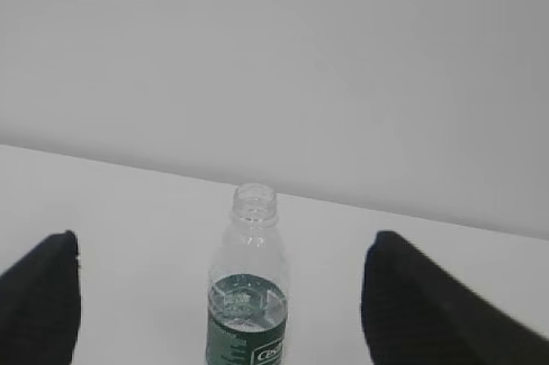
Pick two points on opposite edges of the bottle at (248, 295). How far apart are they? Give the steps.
True size ≈ 5.5 cm
Edges: (208, 294), (287, 297)
Size in pixels = sqrt((287 - 208)^2 + (297 - 294)^2) = 79 px
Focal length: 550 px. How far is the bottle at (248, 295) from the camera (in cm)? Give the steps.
Depth = focal length * true size / size in pixels = 550 * 5.5 / 79 = 38.3 cm
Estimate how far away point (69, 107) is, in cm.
74.0
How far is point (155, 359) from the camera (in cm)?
45.5
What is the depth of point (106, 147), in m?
0.758
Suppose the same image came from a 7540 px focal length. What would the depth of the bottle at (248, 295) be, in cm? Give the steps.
Depth = focal length * true size / size in pixels = 7540 * 5.5 / 79 = 524.9 cm
